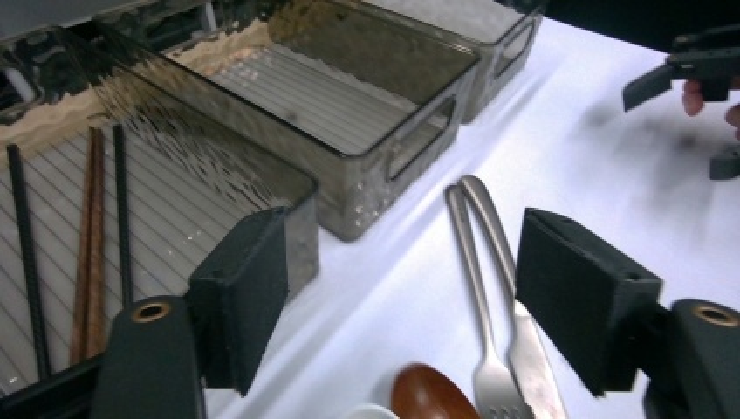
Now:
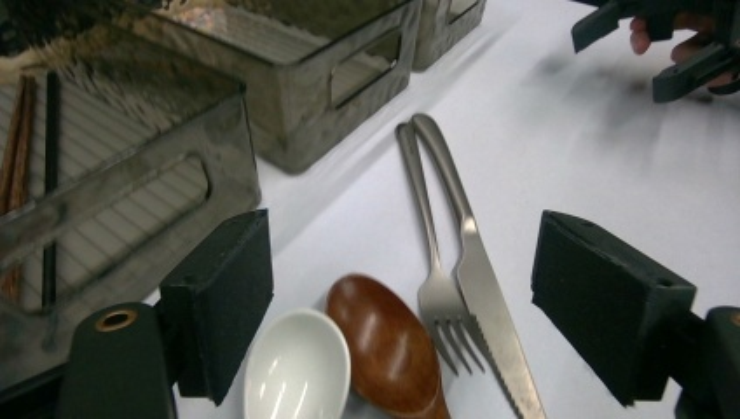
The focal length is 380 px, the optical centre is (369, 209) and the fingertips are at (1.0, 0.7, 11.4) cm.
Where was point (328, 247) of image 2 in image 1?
[385, 323]
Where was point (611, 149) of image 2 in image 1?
[662, 216]
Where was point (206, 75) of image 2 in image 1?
[279, 166]
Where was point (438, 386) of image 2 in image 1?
out of view
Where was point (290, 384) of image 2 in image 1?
out of view
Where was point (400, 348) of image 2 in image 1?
out of view
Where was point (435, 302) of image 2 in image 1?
[490, 390]
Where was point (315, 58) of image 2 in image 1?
[380, 145]
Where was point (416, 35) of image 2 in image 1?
[467, 97]
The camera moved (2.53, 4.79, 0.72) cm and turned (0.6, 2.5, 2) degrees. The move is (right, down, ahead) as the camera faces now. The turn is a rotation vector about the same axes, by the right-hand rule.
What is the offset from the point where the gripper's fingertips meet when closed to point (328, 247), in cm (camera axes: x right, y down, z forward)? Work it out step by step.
Match in image 1: (385, 323)
Lens distortion: small
Corrected for the turn = (385, 323) rotated by (-0.6, -2.5, -2) degrees = (372, 327)
Shift in y = 327 - 247 = 80 px
Pixels from centre = 327 - 209 = 118 px
Depth = (focal length * move down - pixels from centre * move ahead) / shift = (380 * 4.79 - 118 * 0.72) / 80 = (1820.2 - 84.96) / 80 = 1735.24 / 80 = 21.7 cm
Right of the camera = (x - centre x) * depth / focal length = (328 - 369) * 21.7 / 380 = -2.3 cm
Down from the camera = (y - centre y) * depth / focal length = (247 - 209) * 21.7 / 380 = 2.2 cm
Offset = (right, down, depth) - fingertips = (-2.3, 2.2, 21.7) - (1.0, 0.7, 11.4) = (-3.3, 1.5, 10.3) cm
Would the fingertips close on that exact spot? no
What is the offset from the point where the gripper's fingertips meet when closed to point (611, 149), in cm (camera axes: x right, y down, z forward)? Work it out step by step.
Match in image 1: (662, 216)
Lens distortion: small
Corrected for the turn = (662, 216) rotated by (-0.6, -2.5, -2) degrees = (637, 210)
Shift in y = 210 - 149 = 61 px
Pixels from centre = 210 - 209 = 1 px
Depth = (focal length * move down - pixels from centre * move ahead) / shift = (380 * 4.79 - 1 * 0.72) / 61 = (1820.2 - 0.72) / 61 = 1819.48 / 61 = 29.8 cm
Right of the camera ≈ 19.1 cm
Down from the camera ≈ -4.8 cm
Offset = (right, down, depth) - fingertips = (19.1, -4.8, 29.8) - (1.0, 0.7, 11.4) = (18.1, -5.5, 18.4) cm
Would the fingertips close on that exact spot? no
